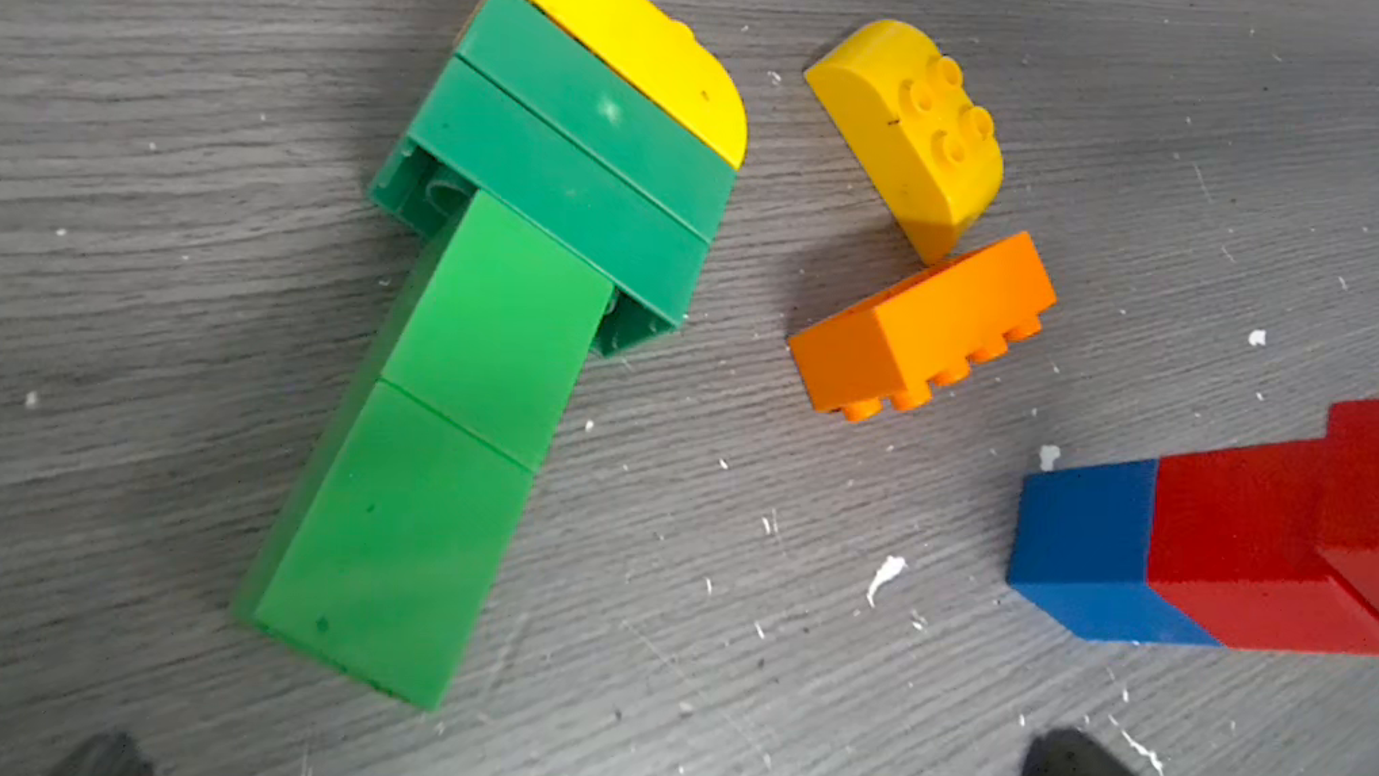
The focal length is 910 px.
Operator: What's the as-the-crow-flies distance from the blue brick located at (1081, 530) to the orange brick located at (901, 344)? I need it in centimetres. Answer in JSON.
Robot: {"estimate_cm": 7.7}
Operator: From this photo, how wide is the orange brick located at (901, 344)? I need it in centimetres. Answer in JSON.
Robot: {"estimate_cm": 2.5}
Operator: Compute the depth of the orange brick located at (901, 344) in camera coordinates. I need it in centimetres. Answer in JSON.
Robot: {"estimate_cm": 20.3}
Operator: How long do you think the orange brick located at (901, 344) is? I need it in centimetres. Answer in JSON.
Robot: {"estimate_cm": 6.7}
